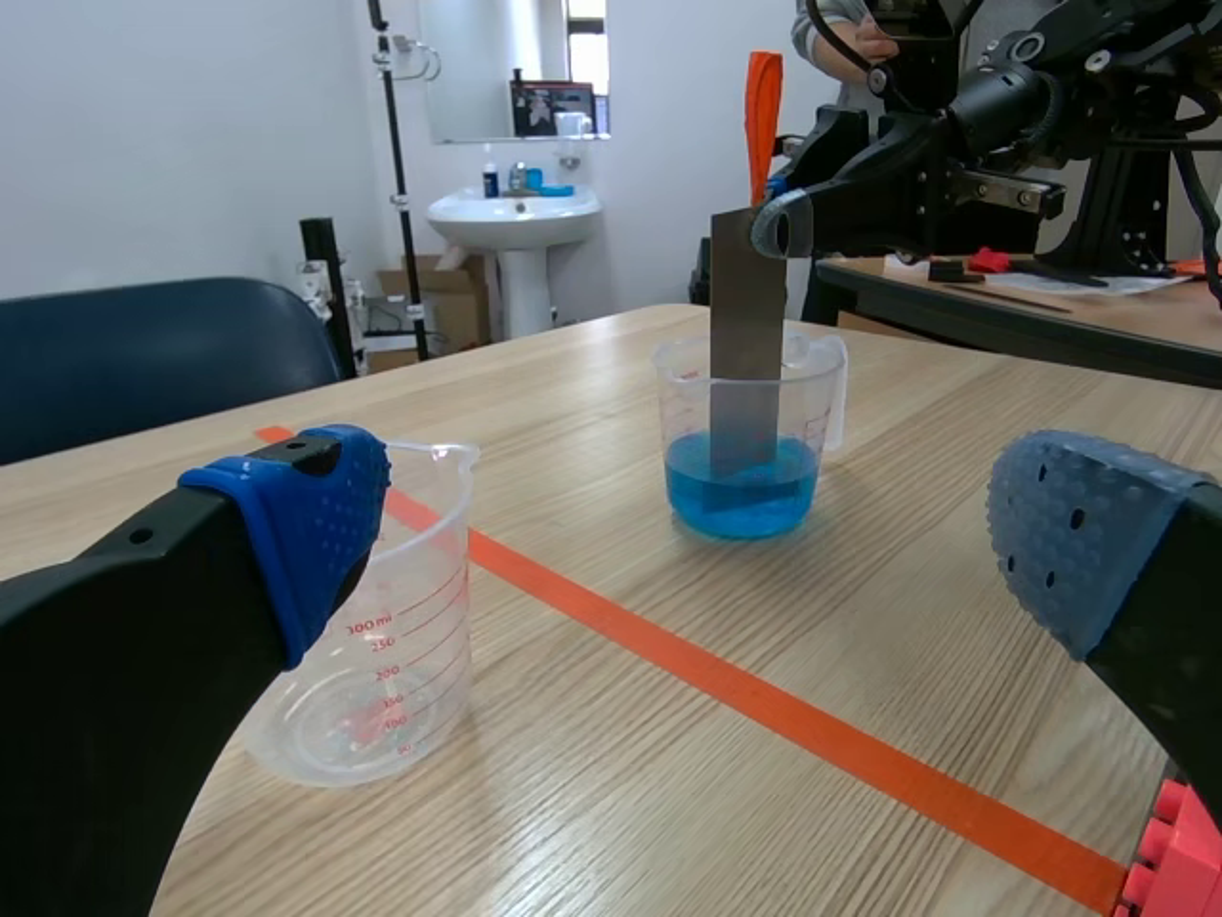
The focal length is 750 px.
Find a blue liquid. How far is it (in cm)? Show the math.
Location: (760, 501)
Edges: (667, 482), (814, 491)
Apparent size = √((814 - 667)² + (491 - 482)²) = 147 px
Real size ≈ 7.3 cm
Distance = focal length · real size / apparent size = 750 · 7.3 / 147 = 37.2 cm
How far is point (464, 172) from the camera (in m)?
2.261
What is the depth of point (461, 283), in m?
2.091
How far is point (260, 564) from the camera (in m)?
0.087
